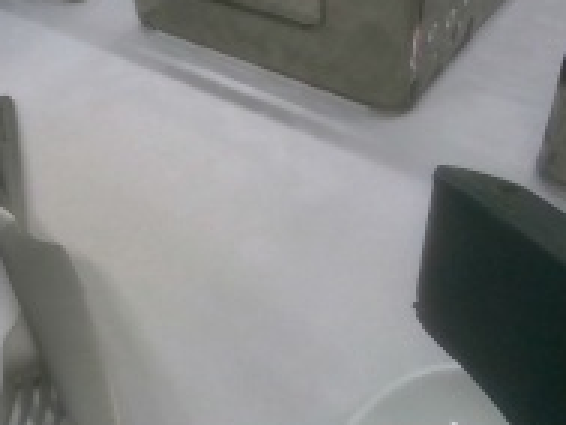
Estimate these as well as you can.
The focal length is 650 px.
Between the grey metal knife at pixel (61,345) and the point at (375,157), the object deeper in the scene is the point at (375,157).
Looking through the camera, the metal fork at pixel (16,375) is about 195mm away.
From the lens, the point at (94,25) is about 332mm away.
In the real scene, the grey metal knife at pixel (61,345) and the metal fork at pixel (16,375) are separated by 24mm, point to point.
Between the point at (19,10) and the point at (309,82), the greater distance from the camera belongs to the point at (19,10).
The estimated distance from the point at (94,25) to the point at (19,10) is 57mm.
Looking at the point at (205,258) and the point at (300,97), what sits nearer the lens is the point at (205,258).
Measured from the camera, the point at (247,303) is 217mm away.
